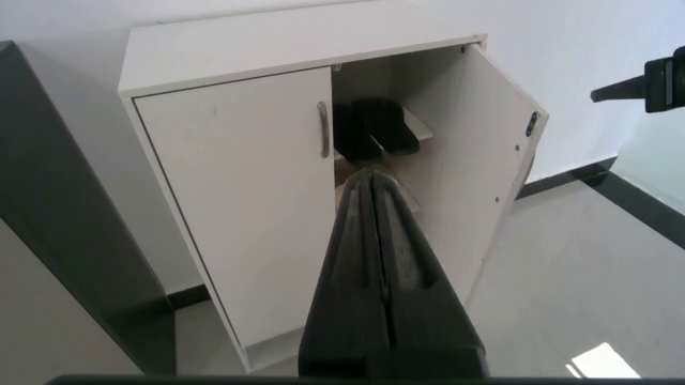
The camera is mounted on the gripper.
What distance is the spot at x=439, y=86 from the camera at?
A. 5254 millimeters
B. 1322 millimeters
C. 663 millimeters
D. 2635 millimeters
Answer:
C
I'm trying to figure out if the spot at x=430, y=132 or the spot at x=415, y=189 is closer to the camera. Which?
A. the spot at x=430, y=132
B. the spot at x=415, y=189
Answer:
A
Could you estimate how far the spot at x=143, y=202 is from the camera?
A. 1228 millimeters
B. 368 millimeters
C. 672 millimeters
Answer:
C
